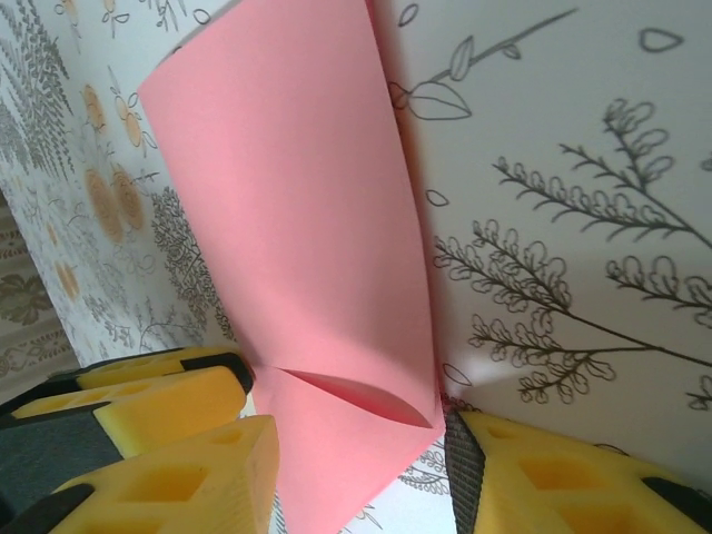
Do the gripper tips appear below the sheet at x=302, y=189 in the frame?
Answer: Yes.
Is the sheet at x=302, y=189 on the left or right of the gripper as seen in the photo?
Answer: Left.
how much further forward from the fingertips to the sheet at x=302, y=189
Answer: Around 3 cm.
